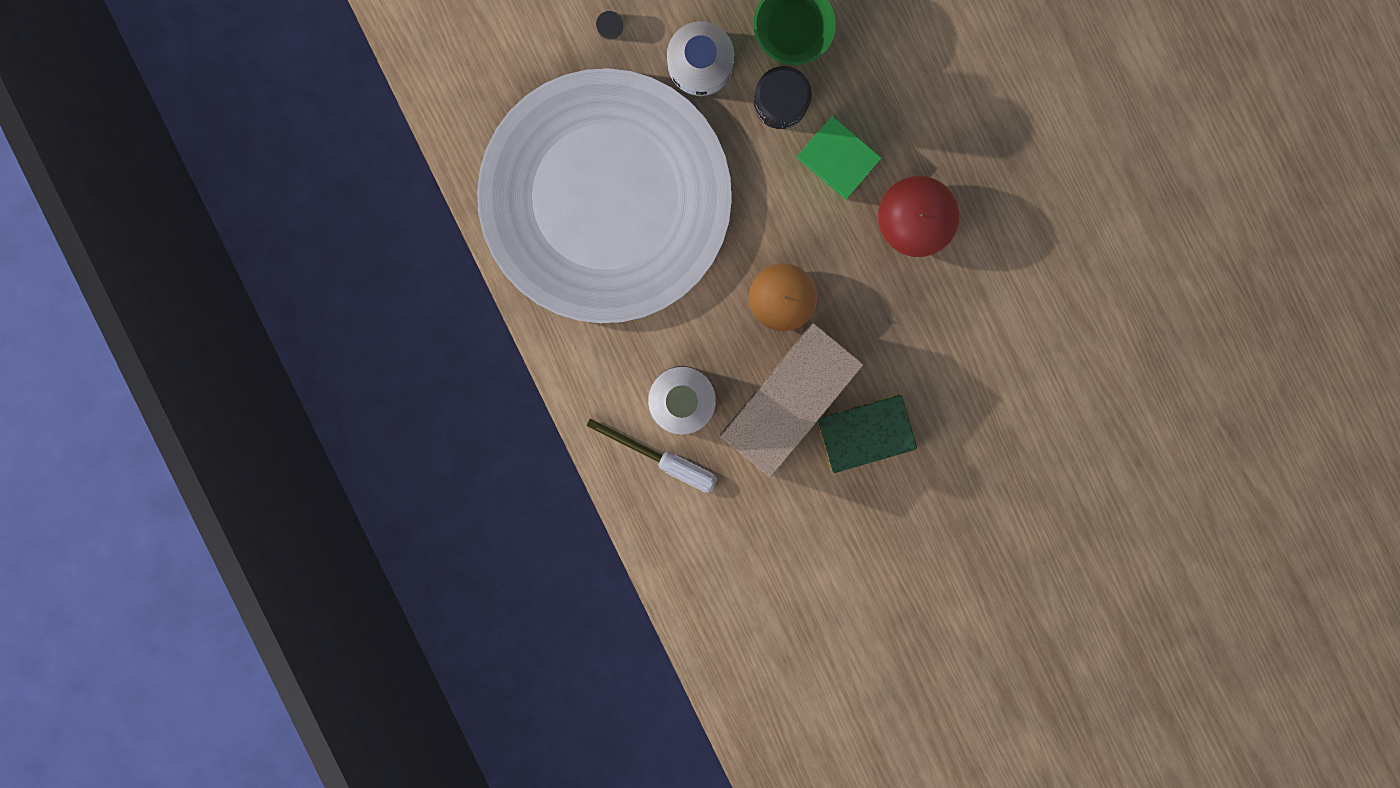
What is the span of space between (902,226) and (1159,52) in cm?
31.4

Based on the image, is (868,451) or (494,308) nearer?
(868,451)

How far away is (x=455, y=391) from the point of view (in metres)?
4.69

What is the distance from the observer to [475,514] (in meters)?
4.69

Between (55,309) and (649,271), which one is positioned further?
(55,309)

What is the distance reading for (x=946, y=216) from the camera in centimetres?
371.5

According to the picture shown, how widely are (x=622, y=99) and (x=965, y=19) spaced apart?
0.34 meters

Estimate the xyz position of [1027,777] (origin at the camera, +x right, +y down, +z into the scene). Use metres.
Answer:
(0.320, 0.375, 3.790)

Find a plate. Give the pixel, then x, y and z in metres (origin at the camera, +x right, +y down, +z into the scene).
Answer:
(604, 195), at (-0.093, -0.193, 3.776)

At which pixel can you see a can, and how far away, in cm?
(782, 97), 364.5 cm

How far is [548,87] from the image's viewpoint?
12.320 ft

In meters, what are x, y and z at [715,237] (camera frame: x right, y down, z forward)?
(0.015, -0.152, 3.759)

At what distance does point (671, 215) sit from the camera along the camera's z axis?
3777mm

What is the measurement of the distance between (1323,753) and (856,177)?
0.73 meters

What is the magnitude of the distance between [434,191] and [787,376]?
1.09 metres

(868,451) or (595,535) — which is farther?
(595,535)

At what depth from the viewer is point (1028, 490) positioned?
378.6 cm

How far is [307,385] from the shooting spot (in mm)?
4690

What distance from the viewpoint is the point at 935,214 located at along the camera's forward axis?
3.71 m
